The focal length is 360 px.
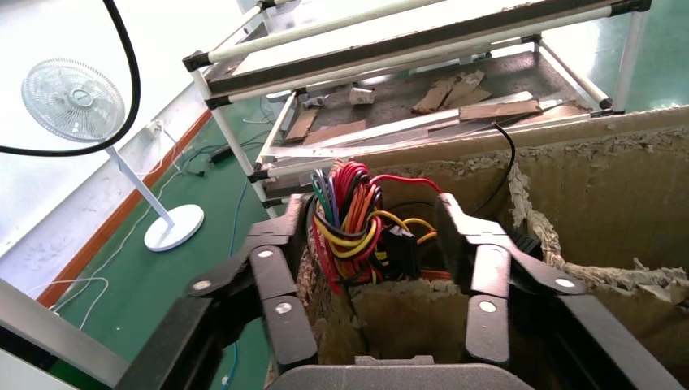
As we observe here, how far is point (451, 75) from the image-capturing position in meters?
1.53

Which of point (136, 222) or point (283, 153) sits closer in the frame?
point (283, 153)

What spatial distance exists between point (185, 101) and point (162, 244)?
5.268ft

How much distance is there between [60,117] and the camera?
1391mm

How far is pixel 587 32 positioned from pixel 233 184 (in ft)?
8.48

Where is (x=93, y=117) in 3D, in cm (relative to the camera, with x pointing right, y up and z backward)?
(-107.6, 34.5, -149.2)

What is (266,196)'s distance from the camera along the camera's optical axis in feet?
4.07

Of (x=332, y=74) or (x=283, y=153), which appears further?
(x=283, y=153)

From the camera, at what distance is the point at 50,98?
1.37 meters

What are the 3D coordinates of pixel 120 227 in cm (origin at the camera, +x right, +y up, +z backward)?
(-141.0, -18.3, -219.1)

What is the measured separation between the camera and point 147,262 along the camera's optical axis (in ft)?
6.21

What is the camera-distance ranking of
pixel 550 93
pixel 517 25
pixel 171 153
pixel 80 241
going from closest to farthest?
1. pixel 517 25
2. pixel 550 93
3. pixel 80 241
4. pixel 171 153

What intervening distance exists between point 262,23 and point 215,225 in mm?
1115

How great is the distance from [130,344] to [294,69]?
1.36m

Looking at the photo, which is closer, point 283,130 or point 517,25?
point 517,25

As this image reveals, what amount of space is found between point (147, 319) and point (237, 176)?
1038mm

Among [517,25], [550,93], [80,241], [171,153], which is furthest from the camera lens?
[171,153]

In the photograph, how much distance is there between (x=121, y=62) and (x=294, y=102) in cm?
142.3

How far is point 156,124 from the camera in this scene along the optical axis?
2.63 m

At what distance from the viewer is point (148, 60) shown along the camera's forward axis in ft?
8.32

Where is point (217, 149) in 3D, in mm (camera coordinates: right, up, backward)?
(-1003, 377, -2735)

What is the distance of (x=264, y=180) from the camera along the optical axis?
1230 millimetres

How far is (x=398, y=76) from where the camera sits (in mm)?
1685
